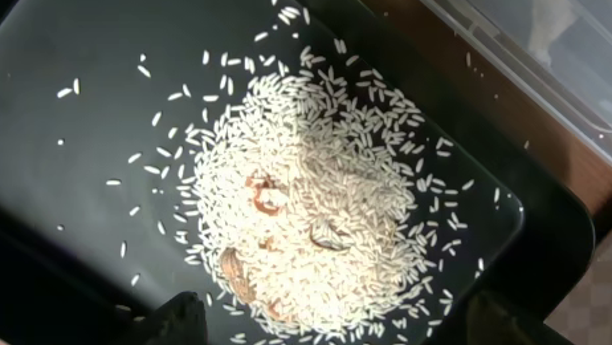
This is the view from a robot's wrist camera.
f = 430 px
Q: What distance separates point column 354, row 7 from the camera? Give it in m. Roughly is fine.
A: 0.18 m
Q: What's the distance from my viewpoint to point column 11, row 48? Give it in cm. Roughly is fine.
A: 19 cm
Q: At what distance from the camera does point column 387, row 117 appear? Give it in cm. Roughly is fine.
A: 20 cm
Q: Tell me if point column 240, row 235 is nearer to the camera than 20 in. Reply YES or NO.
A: YES
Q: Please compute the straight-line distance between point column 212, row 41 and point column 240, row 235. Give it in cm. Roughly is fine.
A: 9 cm
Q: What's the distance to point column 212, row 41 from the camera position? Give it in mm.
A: 193 mm
